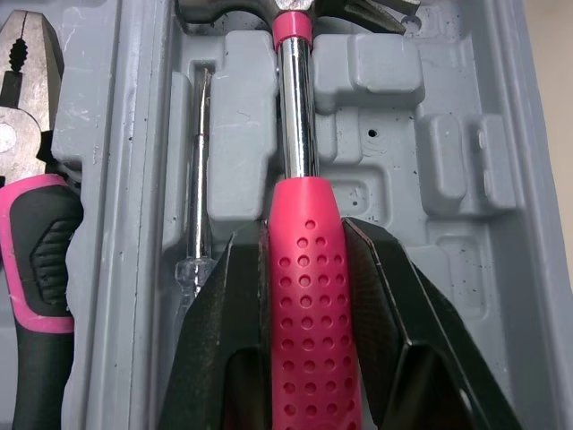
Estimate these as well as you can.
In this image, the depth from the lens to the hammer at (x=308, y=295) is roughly 83 mm.
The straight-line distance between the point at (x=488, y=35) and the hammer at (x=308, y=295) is 100 mm.
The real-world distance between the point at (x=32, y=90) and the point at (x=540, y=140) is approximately 147 mm.
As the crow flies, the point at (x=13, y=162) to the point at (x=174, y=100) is 46 mm.
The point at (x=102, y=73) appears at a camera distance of 99 mm.
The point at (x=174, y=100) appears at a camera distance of 102 mm.
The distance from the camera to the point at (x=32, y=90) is 99 mm.
